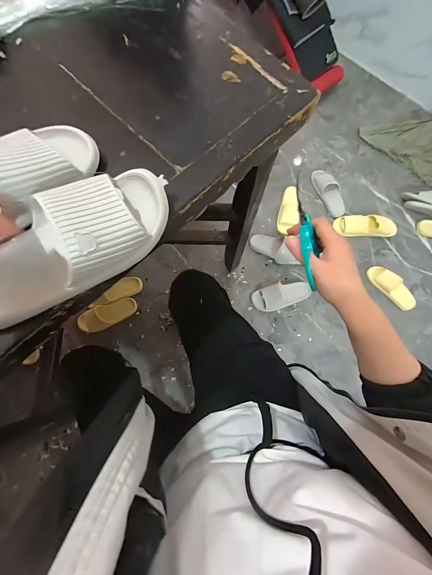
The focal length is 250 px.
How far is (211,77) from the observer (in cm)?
40.4

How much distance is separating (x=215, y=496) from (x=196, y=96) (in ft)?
1.760

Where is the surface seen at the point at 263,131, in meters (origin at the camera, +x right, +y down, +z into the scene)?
(0.071, -0.233, 0.377)

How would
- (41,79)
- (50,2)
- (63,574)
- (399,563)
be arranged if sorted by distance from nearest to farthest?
(63,574) < (399,563) < (41,79) < (50,2)

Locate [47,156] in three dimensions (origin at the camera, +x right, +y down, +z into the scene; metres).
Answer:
(-0.204, -0.159, 0.307)

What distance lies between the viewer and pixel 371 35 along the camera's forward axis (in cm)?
143.7

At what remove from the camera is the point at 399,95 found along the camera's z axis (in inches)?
61.99

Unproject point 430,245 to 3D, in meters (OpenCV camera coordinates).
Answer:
(1.096, -0.216, 1.291)

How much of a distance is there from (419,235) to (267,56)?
4.277 feet

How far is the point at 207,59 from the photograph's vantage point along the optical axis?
414 millimetres

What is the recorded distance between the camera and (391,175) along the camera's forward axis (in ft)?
4.561

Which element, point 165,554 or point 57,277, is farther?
point 57,277

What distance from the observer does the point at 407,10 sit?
1.250 m

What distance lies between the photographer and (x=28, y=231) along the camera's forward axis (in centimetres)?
30.8

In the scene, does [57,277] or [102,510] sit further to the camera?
[57,277]

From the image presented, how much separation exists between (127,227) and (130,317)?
38.47 inches

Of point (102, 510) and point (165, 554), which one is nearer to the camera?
point (102, 510)

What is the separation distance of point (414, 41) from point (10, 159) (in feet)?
6.587

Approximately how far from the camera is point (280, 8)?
49.97 inches

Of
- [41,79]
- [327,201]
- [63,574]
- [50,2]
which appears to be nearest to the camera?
[63,574]

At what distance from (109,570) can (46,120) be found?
0.505m

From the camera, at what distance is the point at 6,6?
42.3 centimetres

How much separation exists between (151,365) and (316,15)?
1953mm
